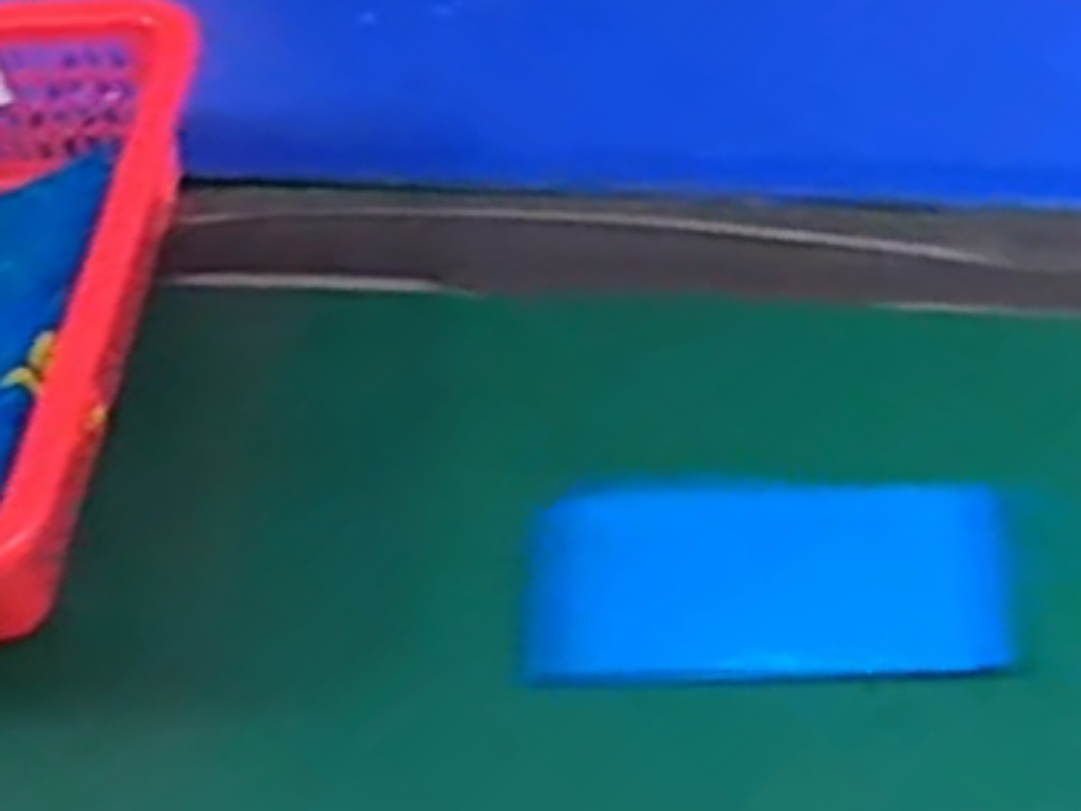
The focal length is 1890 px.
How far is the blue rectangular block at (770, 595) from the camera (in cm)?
49.1
